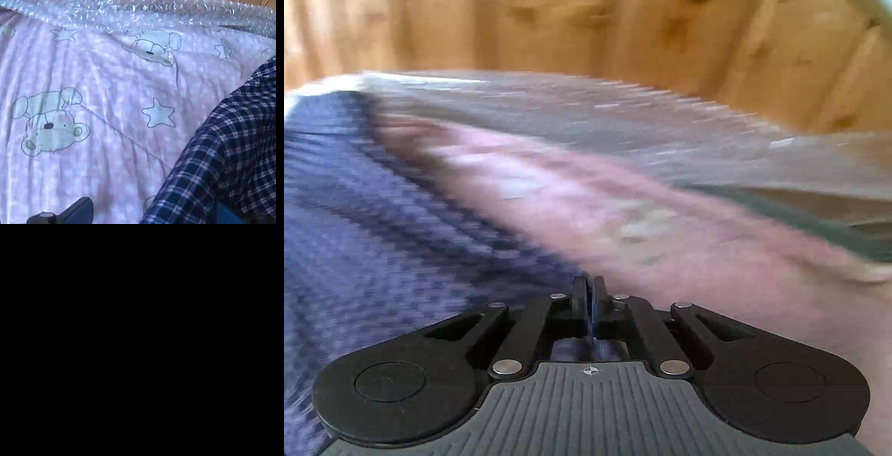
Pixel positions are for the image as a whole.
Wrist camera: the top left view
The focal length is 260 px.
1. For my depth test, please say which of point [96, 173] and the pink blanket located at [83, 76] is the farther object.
the pink blanket located at [83, 76]
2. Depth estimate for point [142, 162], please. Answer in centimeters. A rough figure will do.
18 centimeters
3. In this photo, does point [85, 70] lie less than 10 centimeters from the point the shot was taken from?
no
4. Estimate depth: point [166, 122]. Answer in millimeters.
199 millimeters
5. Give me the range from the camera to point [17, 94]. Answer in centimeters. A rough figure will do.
19 centimeters
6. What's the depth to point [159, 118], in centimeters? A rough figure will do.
20 centimeters
